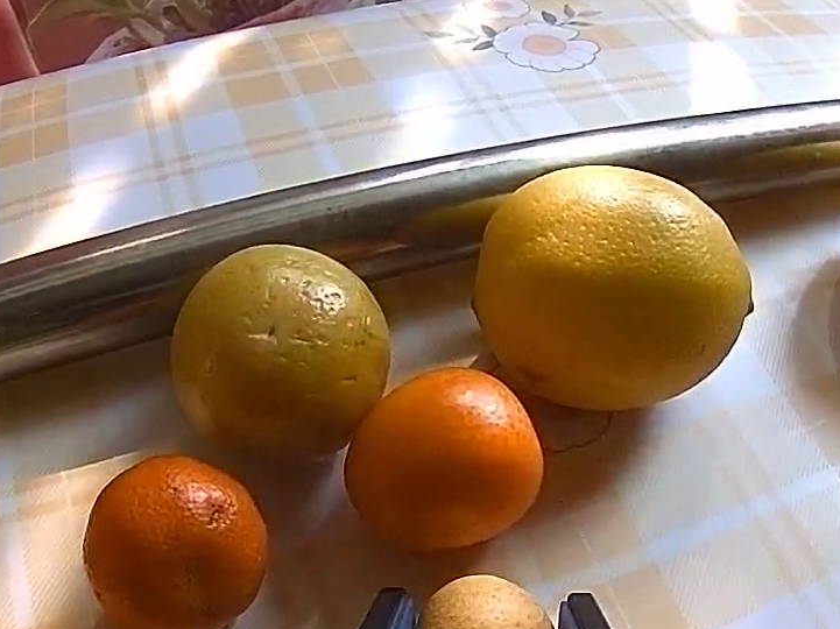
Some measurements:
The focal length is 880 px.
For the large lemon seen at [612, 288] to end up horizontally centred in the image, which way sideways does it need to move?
Left.
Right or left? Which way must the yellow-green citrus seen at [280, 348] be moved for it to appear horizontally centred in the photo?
Right.
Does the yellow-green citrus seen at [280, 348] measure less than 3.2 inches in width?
Yes.
